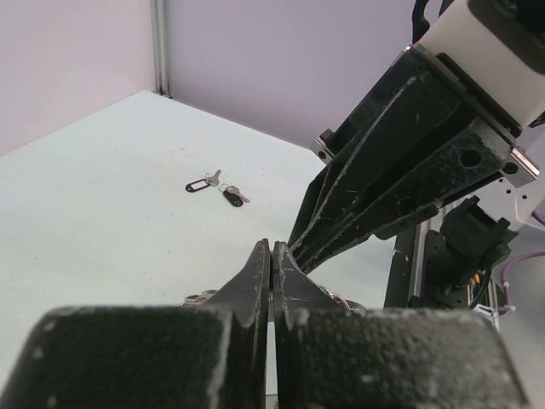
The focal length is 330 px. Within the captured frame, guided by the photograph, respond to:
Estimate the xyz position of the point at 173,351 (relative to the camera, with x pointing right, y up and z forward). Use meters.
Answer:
(-0.010, -0.014, 0.032)

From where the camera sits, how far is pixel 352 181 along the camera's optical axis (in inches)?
6.27

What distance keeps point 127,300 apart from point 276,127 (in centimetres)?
59.3

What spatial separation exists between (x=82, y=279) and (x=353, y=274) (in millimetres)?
394

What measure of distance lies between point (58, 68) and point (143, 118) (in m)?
0.186

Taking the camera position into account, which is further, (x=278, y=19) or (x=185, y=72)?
(x=185, y=72)

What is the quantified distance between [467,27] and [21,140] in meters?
0.729

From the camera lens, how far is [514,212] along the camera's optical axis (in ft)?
1.395

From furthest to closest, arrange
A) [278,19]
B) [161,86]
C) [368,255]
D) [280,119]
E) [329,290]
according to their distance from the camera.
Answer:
[161,86]
[280,119]
[278,19]
[368,255]
[329,290]

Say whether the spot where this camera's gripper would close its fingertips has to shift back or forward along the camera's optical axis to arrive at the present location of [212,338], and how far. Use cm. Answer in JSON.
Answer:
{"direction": "back", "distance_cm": 11.6}

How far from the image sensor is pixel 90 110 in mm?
736

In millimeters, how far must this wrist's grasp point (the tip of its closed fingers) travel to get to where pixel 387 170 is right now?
64

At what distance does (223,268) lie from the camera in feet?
1.614

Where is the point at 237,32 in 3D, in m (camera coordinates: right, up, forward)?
(-0.090, 0.409, 0.776)

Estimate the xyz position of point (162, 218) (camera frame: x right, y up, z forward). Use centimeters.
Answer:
(-18.6, -1.9, 54.6)

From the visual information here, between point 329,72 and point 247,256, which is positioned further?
point 329,72

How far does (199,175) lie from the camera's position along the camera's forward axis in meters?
0.648

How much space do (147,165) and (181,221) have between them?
6.56 inches

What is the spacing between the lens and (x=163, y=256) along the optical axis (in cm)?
49.1

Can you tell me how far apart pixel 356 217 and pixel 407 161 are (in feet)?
0.115

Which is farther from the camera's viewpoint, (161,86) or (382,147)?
(161,86)

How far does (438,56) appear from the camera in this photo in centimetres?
14.2

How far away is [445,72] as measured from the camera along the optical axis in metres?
0.137

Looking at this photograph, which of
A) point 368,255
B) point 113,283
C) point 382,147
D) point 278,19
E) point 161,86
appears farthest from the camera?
point 161,86

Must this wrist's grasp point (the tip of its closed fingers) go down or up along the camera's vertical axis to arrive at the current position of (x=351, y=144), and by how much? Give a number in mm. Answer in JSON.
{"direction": "up", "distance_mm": 52}

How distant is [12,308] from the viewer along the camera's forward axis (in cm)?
39.6

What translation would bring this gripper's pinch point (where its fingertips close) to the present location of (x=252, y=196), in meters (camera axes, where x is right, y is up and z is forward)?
(-0.041, 0.038, 0.476)
